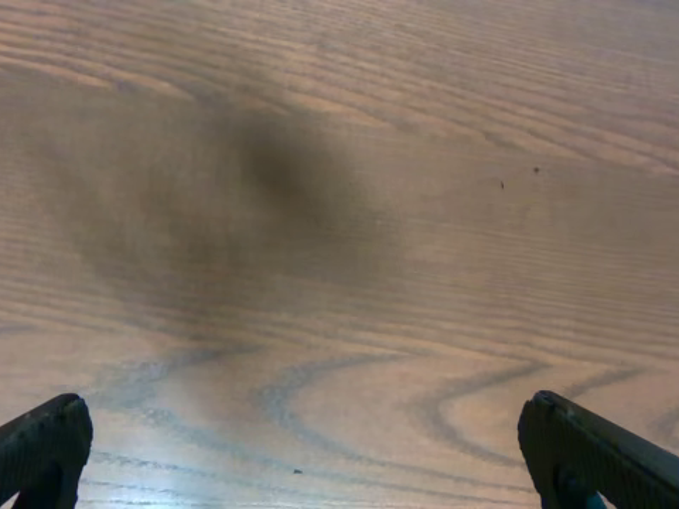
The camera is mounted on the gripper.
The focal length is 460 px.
Input: Determine whether the surface at (225, 342) is positioned at a distance of less than 10 centimeters from the camera. Return a boolean.
Output: false
Input: What's the z-distance of the surface at (509, 43) from the camera? [cm] Just the number.
Output: 43.3
Input: From the camera's viewpoint, is the surface at (61, 289) closer in than the surface at (376, 279)? Return a boolean.
Output: true
Input: Is the surface at (19, 249) more remote from the camera than the surface at (607, 64)? Return a boolean.
Output: false
